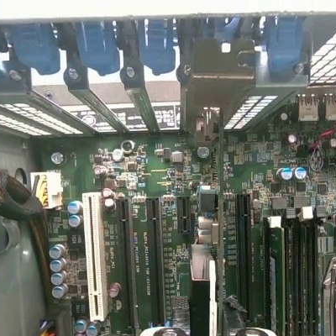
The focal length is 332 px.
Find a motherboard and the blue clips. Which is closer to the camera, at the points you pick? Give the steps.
Motherboard: pixel (326, 168), depth ≈ 23.2 cm
Blue clips: pixel (98, 42), depth ≈ 10.4 cm
Compare the depths: 10.4 < 23.2
Closer: blue clips
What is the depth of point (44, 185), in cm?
20.4
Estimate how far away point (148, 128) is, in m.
0.214
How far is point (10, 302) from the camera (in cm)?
19.1
